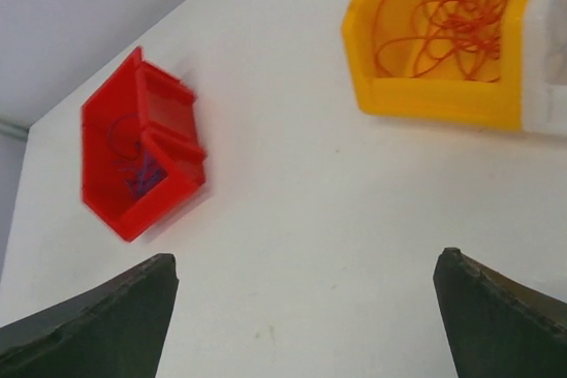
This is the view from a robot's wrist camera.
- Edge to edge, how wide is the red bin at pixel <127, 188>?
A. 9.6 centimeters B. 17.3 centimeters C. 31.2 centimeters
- B.
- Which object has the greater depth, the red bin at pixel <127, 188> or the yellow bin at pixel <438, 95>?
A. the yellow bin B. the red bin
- B.
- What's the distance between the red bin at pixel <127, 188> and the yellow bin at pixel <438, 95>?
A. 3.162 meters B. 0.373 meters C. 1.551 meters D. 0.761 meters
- B.
